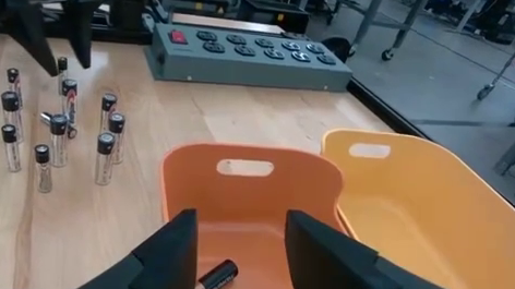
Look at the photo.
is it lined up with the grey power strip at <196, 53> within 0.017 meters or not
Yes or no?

no

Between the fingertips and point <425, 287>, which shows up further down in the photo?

Point <425, 287> is further down in the photo.

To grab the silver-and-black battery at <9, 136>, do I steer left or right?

Left, as far as I can tell.

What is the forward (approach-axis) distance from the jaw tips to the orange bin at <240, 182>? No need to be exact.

It's 16 centimeters.

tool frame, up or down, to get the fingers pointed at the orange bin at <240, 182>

In gripper coordinates, the vertical direction toward the orange bin at <240, 182> is down.

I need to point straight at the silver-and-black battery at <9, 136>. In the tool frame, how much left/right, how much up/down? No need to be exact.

Move the gripper 17 centimeters to the left and 3 centimeters down.

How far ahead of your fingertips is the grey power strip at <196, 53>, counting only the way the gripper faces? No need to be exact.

Approx. 41 centimeters.

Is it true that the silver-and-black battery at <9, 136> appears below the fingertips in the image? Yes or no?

No.

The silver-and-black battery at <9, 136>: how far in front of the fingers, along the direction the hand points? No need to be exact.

Around 17 centimeters to go.

